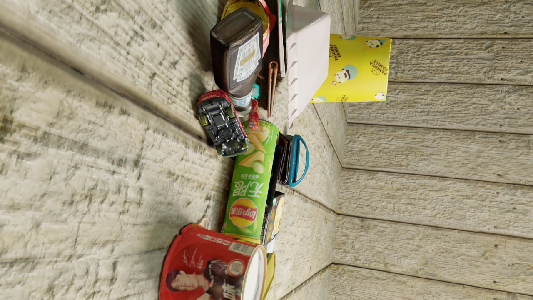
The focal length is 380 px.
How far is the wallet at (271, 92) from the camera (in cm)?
80.5
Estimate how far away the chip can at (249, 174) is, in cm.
67.8
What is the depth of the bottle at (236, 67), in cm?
56.4
